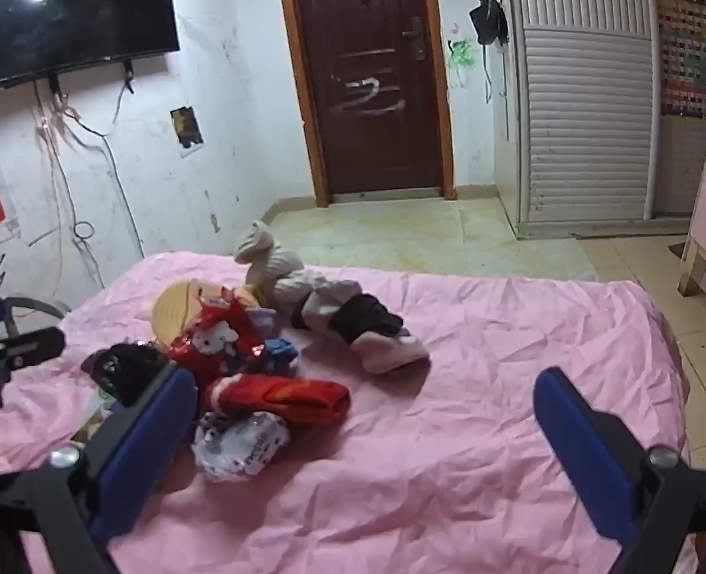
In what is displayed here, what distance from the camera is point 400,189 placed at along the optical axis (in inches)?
102.70

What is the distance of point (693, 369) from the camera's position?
3.333ft

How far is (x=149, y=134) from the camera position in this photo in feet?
4.674

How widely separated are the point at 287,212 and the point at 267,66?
984 millimetres

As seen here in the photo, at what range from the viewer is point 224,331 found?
257 mm

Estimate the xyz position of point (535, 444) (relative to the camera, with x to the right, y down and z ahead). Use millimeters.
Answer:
(101, 89, 201)

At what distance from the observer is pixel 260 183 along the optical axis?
8.225 feet

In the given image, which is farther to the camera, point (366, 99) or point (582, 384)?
point (366, 99)

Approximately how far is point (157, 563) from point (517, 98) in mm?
1927

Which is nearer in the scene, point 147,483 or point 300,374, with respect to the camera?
point 147,483

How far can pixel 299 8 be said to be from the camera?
204.9 cm

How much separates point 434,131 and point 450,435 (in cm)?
239.9

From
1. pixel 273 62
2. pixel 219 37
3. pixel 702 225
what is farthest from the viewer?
pixel 273 62

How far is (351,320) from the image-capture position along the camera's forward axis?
0.928 ft

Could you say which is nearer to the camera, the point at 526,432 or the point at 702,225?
the point at 526,432

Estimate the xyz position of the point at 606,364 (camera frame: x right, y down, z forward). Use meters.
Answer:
(0.169, 0.054, 0.233)

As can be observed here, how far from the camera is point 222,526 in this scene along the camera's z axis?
187 millimetres

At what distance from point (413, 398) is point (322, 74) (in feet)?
8.041

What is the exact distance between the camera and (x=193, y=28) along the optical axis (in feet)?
5.334

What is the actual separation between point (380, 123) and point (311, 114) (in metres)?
0.431

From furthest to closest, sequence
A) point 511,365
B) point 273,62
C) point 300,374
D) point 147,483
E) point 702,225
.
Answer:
point 273,62, point 702,225, point 300,374, point 511,365, point 147,483

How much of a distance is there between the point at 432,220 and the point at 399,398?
2.106 meters

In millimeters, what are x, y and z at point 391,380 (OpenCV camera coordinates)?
(26, 64, 275)
